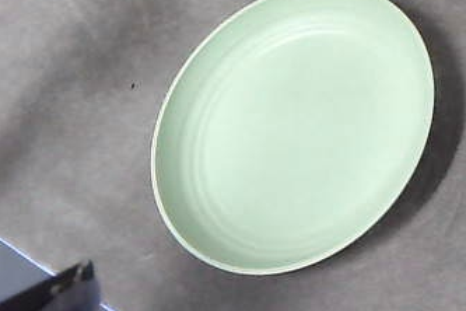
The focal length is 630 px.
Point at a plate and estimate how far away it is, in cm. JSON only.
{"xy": [297, 123], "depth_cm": 41.0}
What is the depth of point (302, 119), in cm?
40.9
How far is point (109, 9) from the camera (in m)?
0.552
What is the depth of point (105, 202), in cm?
46.6
